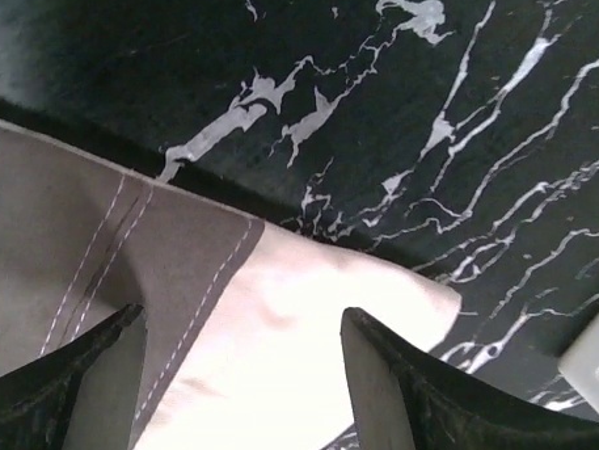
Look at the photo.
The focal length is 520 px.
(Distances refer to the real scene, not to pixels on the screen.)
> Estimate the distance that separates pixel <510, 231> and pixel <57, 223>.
roughly 15.4 cm
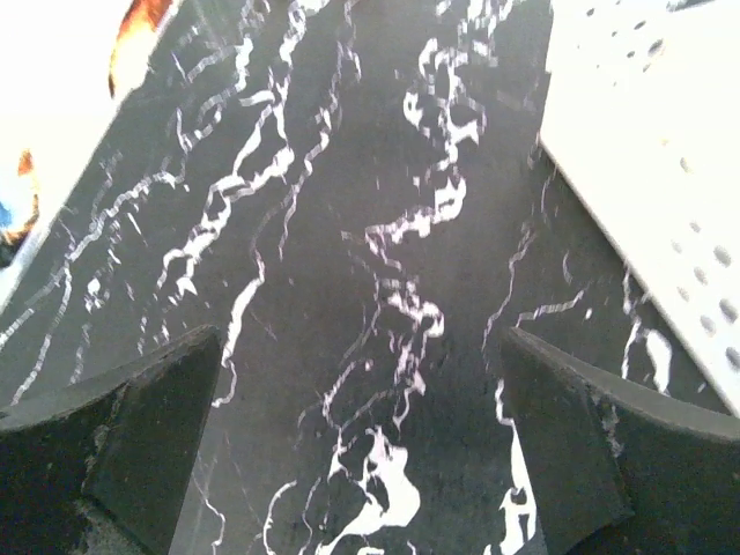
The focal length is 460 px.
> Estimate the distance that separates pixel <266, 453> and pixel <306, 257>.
roughly 10.2 cm
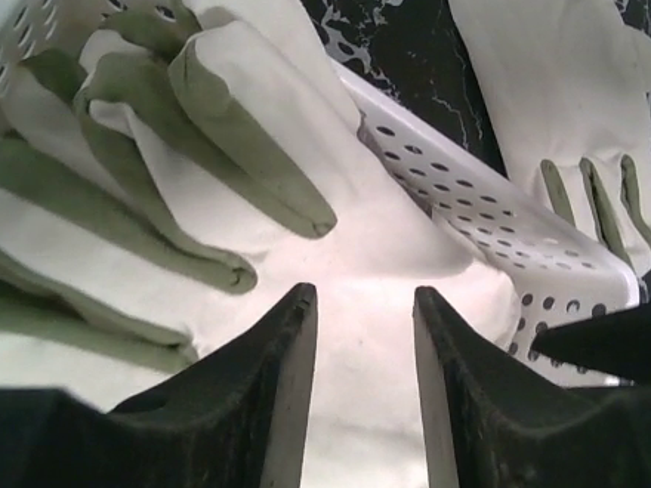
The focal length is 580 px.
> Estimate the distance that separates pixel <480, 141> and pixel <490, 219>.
roughly 8.5 cm
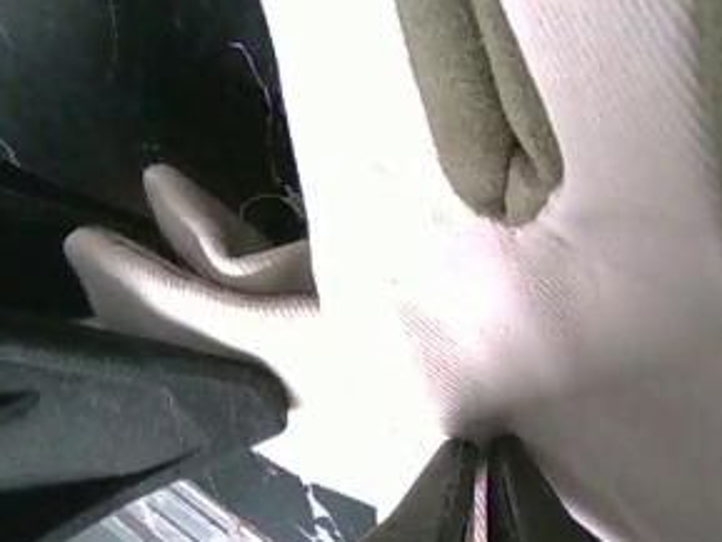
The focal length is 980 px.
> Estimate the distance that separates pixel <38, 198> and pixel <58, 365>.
roughly 3.9 cm
